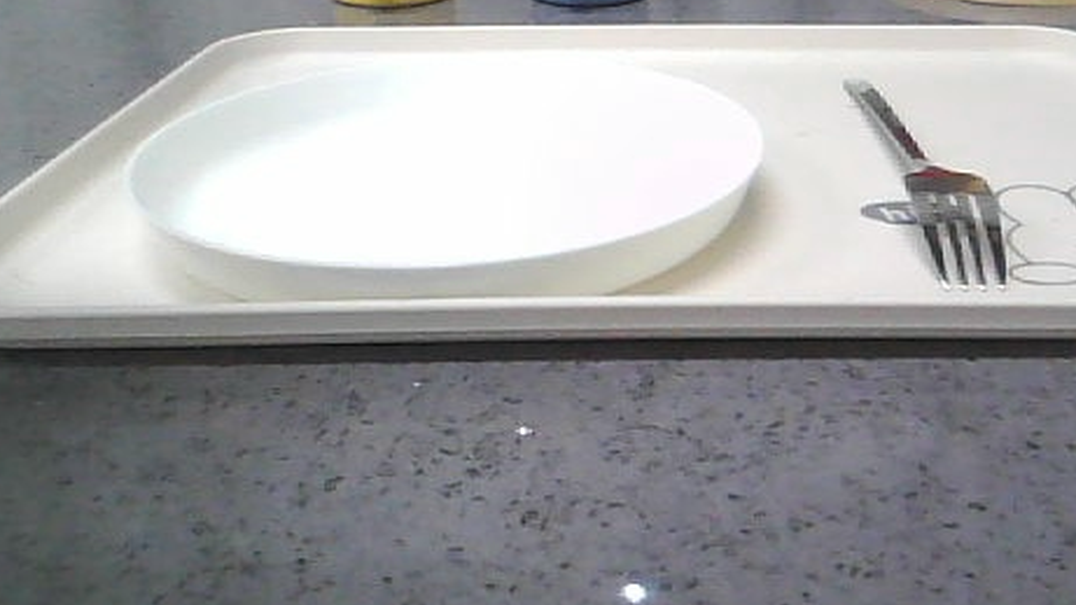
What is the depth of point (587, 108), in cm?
42.3
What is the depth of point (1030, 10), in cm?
61.7
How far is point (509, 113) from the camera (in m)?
0.43
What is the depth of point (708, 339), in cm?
27.6
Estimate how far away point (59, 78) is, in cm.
80.4
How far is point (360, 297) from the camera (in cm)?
26.4
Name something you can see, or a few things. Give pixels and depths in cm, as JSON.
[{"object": "white round plate", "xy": [239, 188], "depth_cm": 36.2}]
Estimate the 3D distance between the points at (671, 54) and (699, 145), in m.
0.13
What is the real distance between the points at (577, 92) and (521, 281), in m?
0.17
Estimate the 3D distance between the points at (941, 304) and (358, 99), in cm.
23.9
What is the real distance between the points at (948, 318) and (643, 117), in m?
0.18
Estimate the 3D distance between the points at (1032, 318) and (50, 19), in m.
0.75
